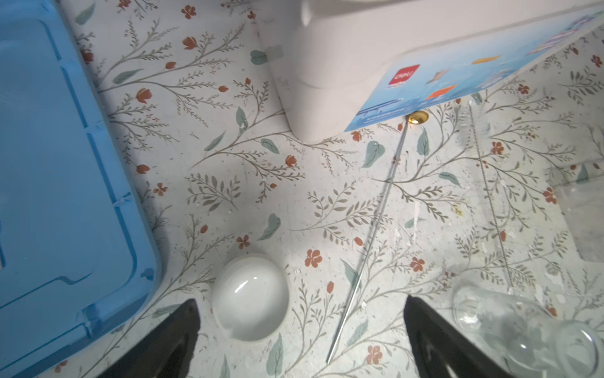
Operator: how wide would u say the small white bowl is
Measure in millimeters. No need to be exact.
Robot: 62 mm
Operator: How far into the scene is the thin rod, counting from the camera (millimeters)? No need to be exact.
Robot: 213 mm
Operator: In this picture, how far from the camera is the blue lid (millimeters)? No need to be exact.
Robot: 188 mm
